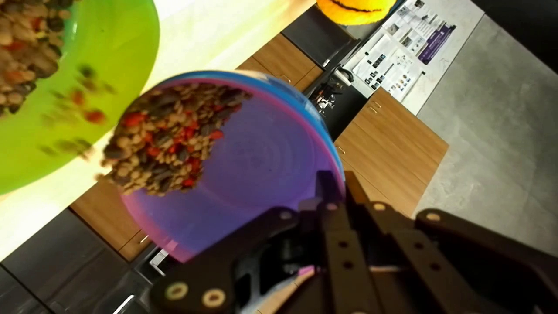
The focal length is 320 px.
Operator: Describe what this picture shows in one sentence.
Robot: A dark gripper tilts a purple bowl so that a mix of brown, tan and red dry pieces spills toward a green dish on a light surface, with wooden cabinets and a grey floor in the background.
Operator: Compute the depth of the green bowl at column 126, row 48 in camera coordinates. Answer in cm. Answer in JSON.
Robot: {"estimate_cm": 16}
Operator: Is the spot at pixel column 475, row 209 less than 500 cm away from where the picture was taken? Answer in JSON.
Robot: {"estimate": true}
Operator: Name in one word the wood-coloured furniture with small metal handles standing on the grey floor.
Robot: Cabinets
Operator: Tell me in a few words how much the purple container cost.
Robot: Can't tell from the photo.
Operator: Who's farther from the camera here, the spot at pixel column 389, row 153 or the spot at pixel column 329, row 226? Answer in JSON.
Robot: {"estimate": "spot at pixel column 389, row 153"}
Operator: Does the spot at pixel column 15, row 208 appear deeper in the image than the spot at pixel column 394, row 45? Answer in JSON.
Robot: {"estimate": false}
